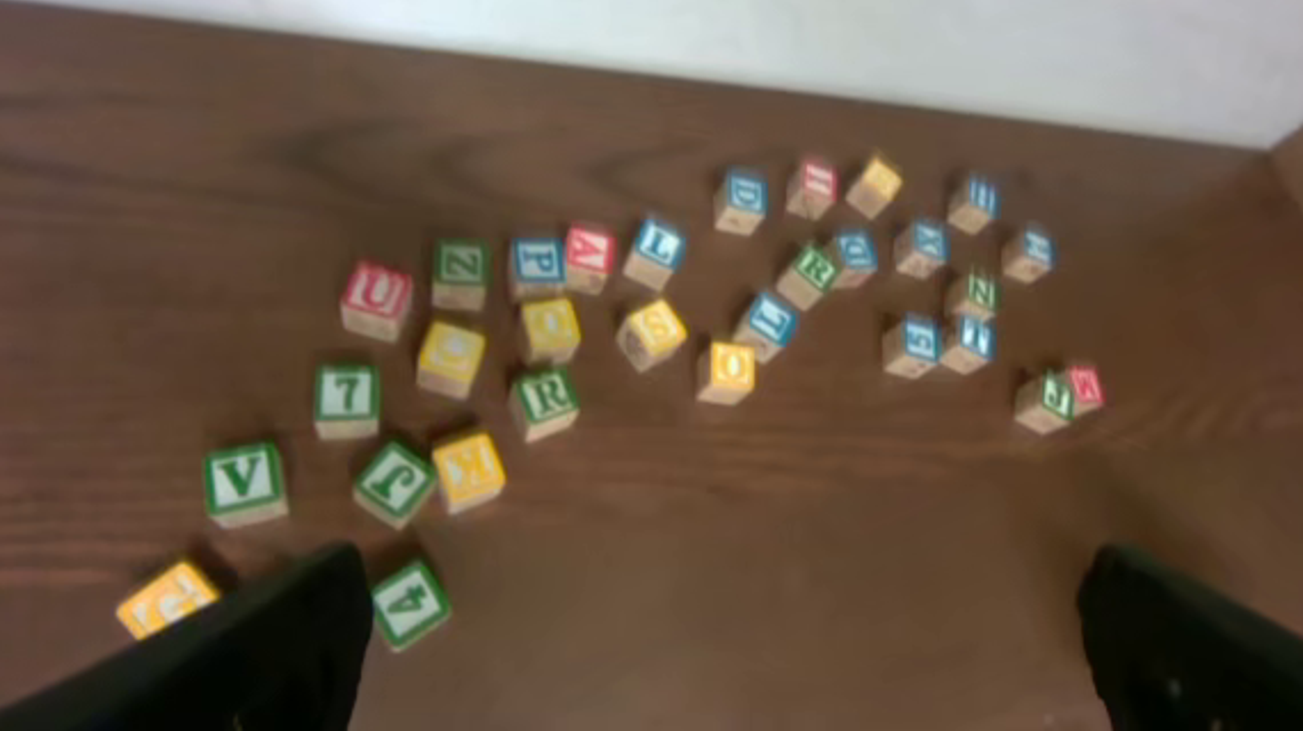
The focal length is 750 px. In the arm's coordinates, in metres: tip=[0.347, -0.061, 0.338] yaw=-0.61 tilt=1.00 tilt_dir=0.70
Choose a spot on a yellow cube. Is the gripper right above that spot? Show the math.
Yellow cube: at (177, 592)
Where the gripper would land: (463, 681)
Offset right in the image ~ -0.131 m
Offset up in the image ~ 0.030 m
Image right, in the arm's axes = (cos(yaw), sin(yaw)) = (cos(-0.61), sin(-0.61)) = (0.820, -0.573)
Image up, in the arm's axes = (-sin(yaw), cos(yaw)) = (0.573, 0.820)
Move = offset right * image right + offset up * image up = -0.131 * (0.820, -0.573) + 0.030 * (0.573, 0.820) = (-0.090, 0.100) m
Goal = tip + move = (0.347, -0.061) + (-0.090, 0.100) = (0.257, 0.039) m
Length of the move = sqrt((-0.090)**2 + 0.100**2) = 0.135 m
Lined up (within 0.02 m)? 0.135 >= 0.02, so no
